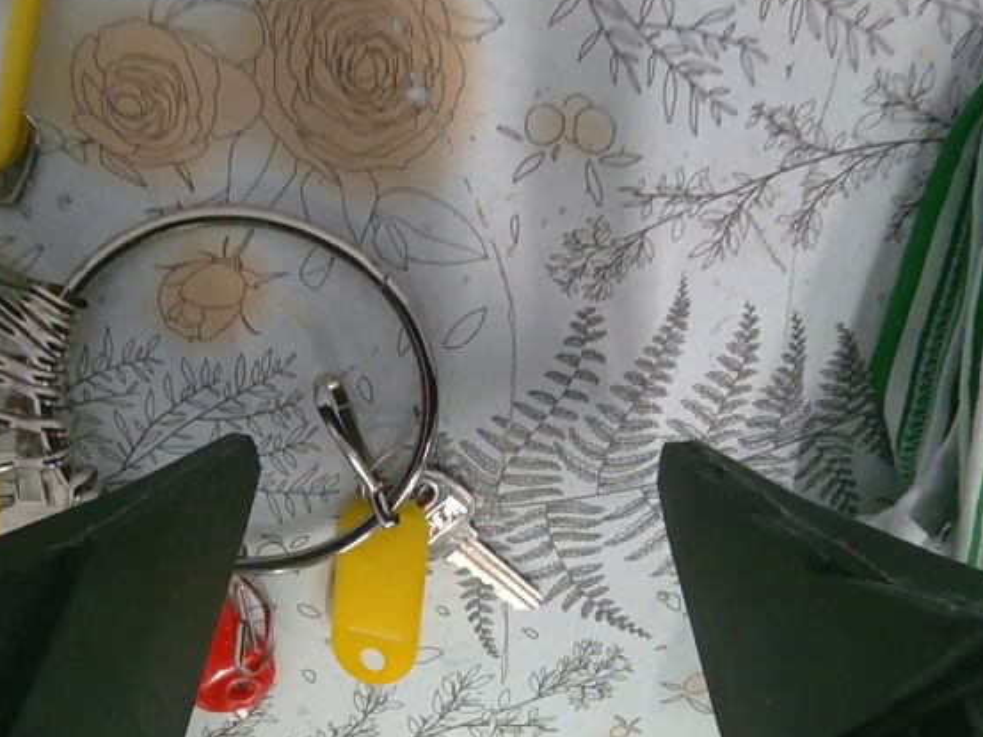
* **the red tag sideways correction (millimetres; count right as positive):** -55
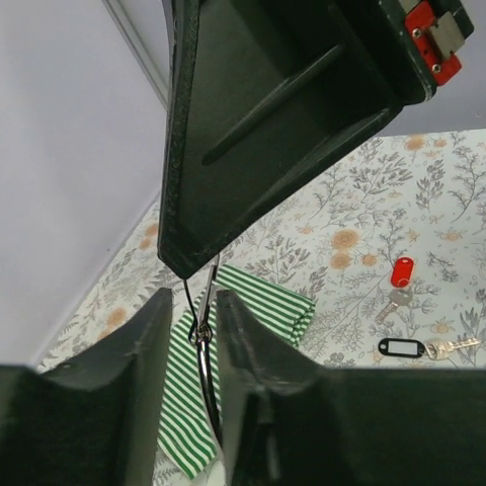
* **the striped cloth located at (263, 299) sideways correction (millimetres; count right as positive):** +95
